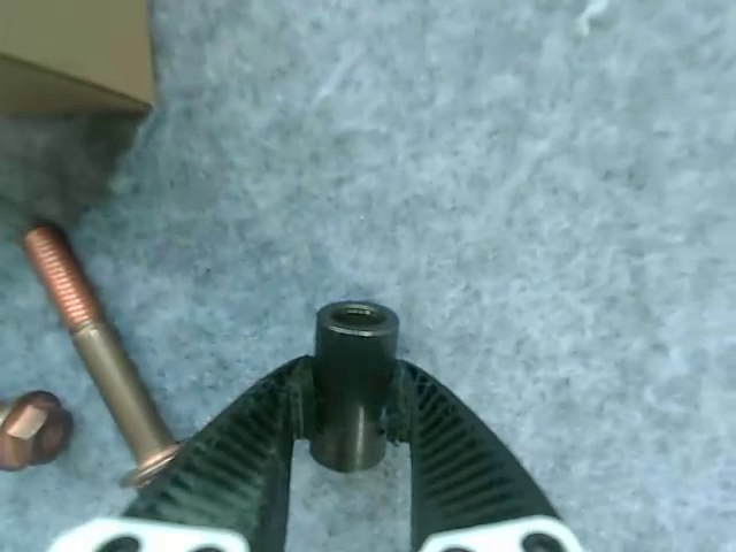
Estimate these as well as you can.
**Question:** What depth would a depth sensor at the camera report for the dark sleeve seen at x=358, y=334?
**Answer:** 106 mm

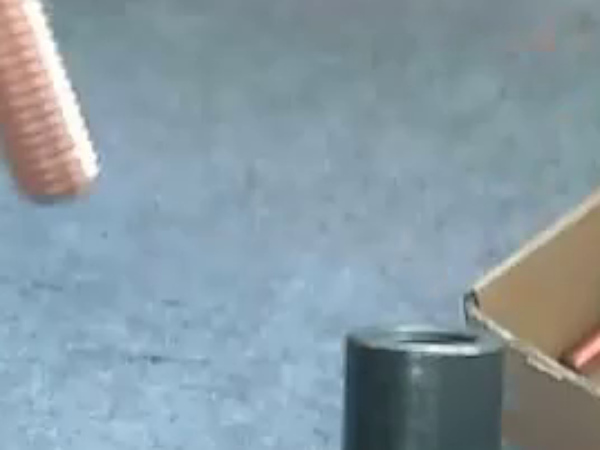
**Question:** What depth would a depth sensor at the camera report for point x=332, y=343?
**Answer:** 332 mm

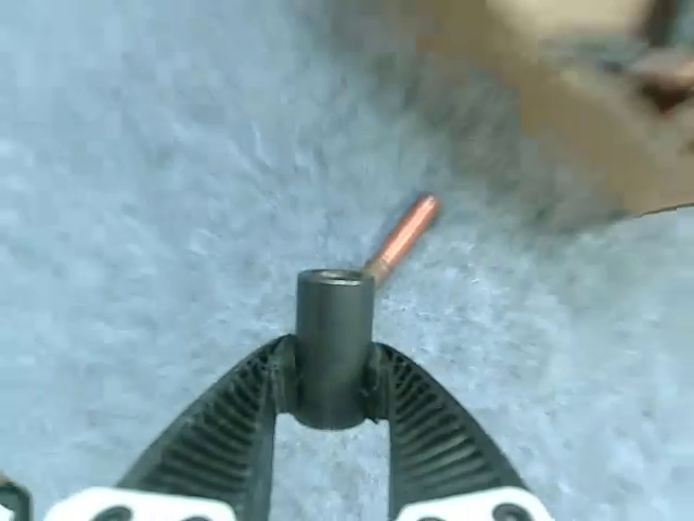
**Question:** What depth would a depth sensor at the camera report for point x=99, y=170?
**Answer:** 196 mm

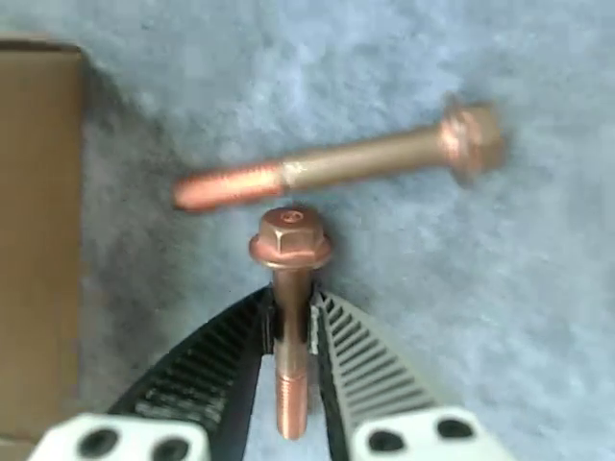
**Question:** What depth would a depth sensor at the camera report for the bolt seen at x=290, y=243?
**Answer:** 105 mm

